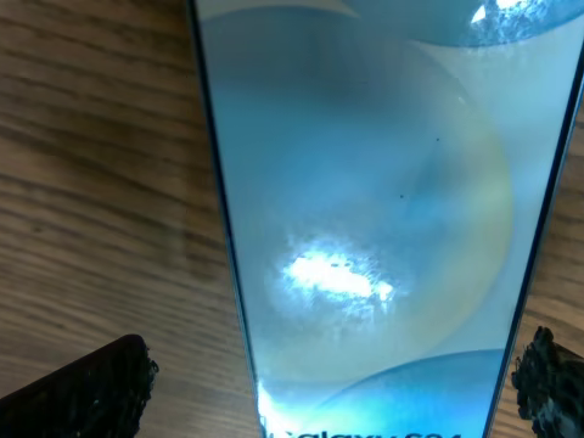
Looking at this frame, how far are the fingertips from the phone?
approx. 2.4 inches
